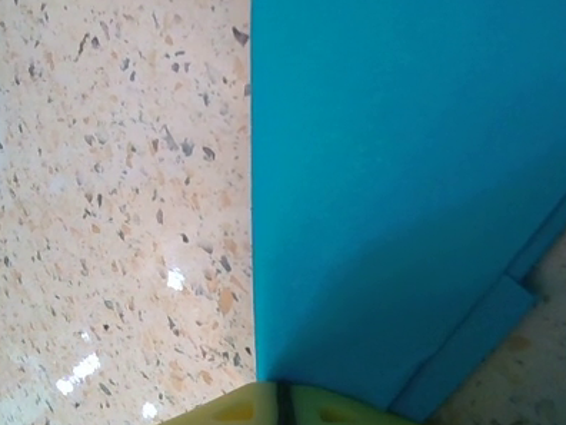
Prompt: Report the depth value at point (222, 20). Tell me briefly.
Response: 3.2 inches or so.

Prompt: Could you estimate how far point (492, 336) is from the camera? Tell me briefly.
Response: Around 2.6 inches.

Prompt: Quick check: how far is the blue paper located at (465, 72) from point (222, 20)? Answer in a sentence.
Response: That's roughly 1.5 inches.

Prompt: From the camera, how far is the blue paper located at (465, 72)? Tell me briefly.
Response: About 2.3 inches.

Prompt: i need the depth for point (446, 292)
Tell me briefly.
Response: 2.7 inches, roughly.

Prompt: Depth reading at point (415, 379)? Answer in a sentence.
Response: I'd say 2.9 inches.

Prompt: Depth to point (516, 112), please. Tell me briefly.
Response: 2.2 inches, roughly.

